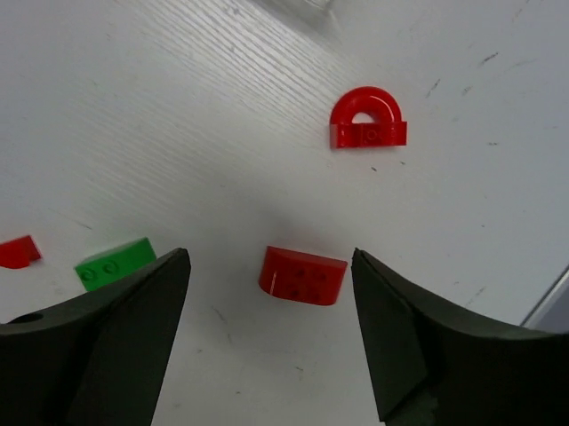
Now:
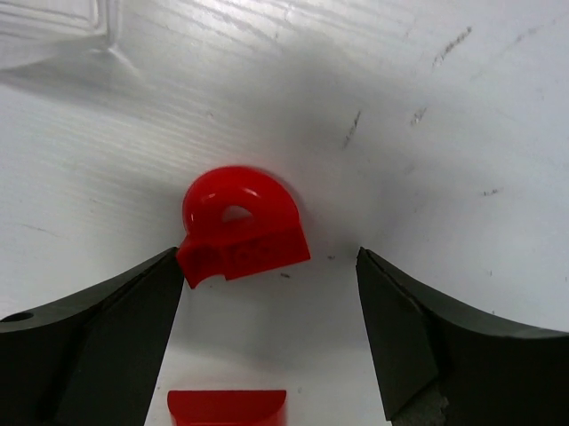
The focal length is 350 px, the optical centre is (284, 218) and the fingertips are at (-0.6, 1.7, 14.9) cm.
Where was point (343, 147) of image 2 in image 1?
[426, 96]
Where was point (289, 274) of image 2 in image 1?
[376, 169]
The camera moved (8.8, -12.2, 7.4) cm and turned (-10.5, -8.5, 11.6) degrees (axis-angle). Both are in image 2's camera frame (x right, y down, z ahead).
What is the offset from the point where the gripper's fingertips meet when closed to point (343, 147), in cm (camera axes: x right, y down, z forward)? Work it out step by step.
Same point in image 1: (426, 96)
Lens distortion: small
With the camera's turn undone = (426, 96) rotated by (10.5, 8.5, -11.6) degrees = (468, -32)
Parallax in y = -32 - 147 = -179 px
Pixels from centre = -32 - 218 = -250 px
Depth = (focal length × move down - pixels from centre × move ahead) / parallax = (350 × (-12.2) - (-250) × 7.4) / (-179) = (-4270 - (-1850)) / (-179) = -2420 / (-179) = 13.5 cm
Right of the camera = (x - centre x) × depth / focal length = (343 - 284) × 13.5 / 350 = 2.3 cm
Down from the camera = (y - centre y) × depth / focal length = (147 - 218) × 13.5 / 350 = -2.7 cm
Offset = (right, down, depth) - fingertips = (2.3, -2.7, 13.5) - (-0.6, 1.7, 14.9) = (2.9, -4.4, -1.4) cm
Between the fingers? no
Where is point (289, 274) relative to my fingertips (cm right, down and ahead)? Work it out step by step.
Same point in image 1: (376, 169)
Lens distortion: small
With the camera's turn undone = (376, 169) rotated by (10.5, 8.5, -11.6) degrees = (420, 72)
Parallax in y = 72 - 274 = -202 px
Pixels from centre = 72 - 218 = -146 px
Depth = (focal length × move down - pixels from centre × move ahead) / parallax = (350 × (-12.2) - (-146) × 7.4) / (-202) = (-4270 - (-1080.4)) / (-202) = -3189.6 / (-202) = 15.8 cm
Right of the camera = (x - centre x) × depth / focal length = (289 - 284) × 15.8 / 350 = 0.2 cm
Down from the camera = (y - centre y) × depth / focal length = (274 - 218) × 15.8 / 350 = 2.5 cm
Offset = (right, down, depth) - fingertips = (0.2, 2.5, 15.8) - (-0.6, 1.7, 14.9) = (0.8, 0.8, 0.9) cm
Between the fingers? maybe
